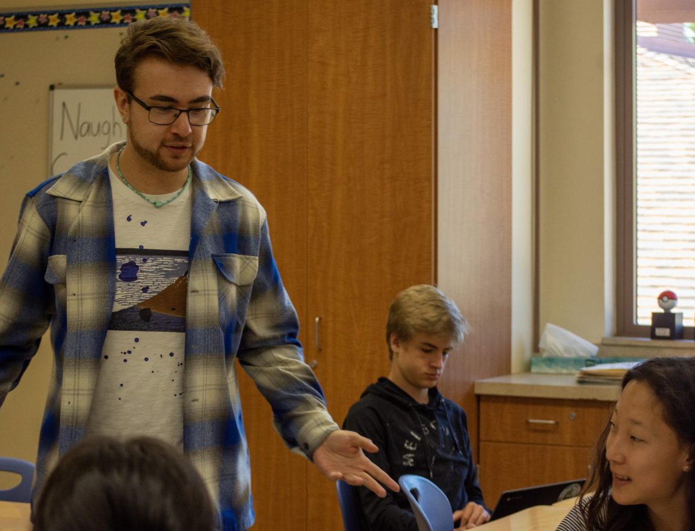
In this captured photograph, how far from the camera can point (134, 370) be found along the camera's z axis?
59.2 inches

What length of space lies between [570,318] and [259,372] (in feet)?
9.25

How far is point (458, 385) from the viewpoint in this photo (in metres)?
3.59

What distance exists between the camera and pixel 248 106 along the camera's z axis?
365 centimetres

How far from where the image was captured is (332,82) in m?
3.58

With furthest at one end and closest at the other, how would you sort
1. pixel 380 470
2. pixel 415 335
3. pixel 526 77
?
pixel 526 77
pixel 415 335
pixel 380 470

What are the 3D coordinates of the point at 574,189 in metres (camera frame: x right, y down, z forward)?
(1.03, -0.35, 4.27)

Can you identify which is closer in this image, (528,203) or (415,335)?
(415,335)

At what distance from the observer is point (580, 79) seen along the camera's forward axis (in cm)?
426

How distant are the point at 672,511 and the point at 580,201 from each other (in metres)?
2.77

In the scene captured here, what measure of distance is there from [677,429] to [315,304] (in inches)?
82.5

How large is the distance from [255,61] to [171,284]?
225 cm

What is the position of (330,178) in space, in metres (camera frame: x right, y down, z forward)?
(-0.06, -0.33, 3.58)

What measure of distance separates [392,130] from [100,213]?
6.93 ft

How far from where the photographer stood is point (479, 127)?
375 cm

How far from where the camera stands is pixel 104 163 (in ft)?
5.25

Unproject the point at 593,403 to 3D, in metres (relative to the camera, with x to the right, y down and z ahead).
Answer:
(0.92, 0.52, 3.52)

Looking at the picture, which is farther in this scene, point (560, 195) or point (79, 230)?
point (560, 195)

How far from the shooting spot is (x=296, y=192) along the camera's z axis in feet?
11.8

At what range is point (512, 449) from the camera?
3.61 metres

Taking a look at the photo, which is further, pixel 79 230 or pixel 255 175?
pixel 255 175

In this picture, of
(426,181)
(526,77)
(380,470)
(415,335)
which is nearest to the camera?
(380,470)

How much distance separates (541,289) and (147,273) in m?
3.00
